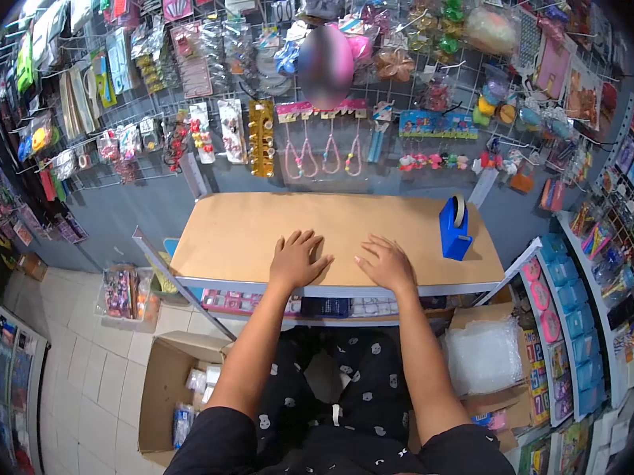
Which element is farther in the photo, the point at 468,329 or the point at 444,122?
the point at 468,329

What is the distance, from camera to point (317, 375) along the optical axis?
1.114 metres

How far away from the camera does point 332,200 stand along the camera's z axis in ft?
2.219

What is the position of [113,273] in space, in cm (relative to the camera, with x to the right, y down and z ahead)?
(-128.1, 22.2, 112.7)

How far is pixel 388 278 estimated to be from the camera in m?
0.487

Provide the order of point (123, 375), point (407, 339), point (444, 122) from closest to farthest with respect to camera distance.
point (407, 339)
point (444, 122)
point (123, 375)

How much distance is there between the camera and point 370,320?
27.29 inches

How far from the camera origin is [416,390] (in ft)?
1.177

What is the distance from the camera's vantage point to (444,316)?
24.78 inches

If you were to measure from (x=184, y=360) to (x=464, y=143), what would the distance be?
1230 millimetres

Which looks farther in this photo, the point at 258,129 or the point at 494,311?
the point at 494,311

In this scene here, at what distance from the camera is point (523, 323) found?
101.9 cm

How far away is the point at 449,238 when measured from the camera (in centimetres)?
55.3

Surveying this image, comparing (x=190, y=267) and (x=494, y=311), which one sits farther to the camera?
(x=494, y=311)

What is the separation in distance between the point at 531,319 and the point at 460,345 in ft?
2.976

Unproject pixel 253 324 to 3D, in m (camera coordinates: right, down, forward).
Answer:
(-0.115, 0.157, 0.412)

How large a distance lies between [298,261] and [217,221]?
0.933 feet

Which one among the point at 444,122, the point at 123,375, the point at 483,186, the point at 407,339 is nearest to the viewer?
the point at 407,339

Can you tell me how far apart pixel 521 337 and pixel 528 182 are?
1.826 ft

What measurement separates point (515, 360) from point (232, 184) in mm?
1119

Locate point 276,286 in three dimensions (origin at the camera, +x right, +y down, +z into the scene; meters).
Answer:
(-0.079, 0.095, 0.465)

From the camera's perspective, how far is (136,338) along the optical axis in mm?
1081

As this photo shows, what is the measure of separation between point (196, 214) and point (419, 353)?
660 millimetres
